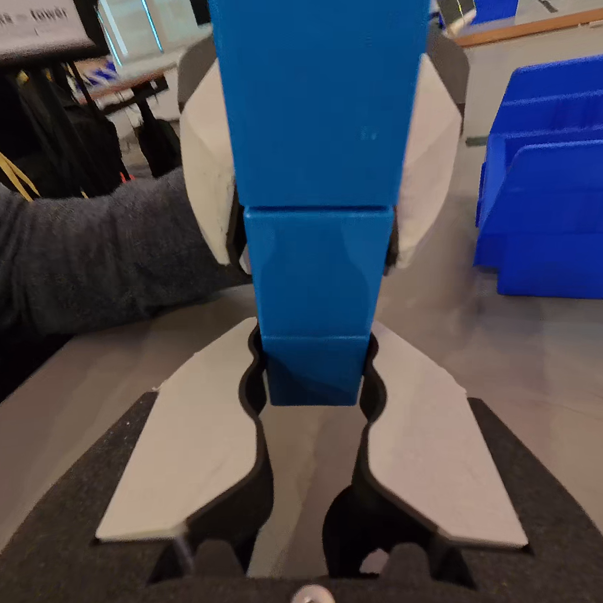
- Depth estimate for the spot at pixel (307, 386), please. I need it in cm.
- 12.2 centimeters
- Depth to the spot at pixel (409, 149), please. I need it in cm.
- 9.8 centimeters
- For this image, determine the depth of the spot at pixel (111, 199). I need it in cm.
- 30.3 centimeters
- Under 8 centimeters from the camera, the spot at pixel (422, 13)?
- yes
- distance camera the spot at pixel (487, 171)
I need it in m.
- 0.322 meters
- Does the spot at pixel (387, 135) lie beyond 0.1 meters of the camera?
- no
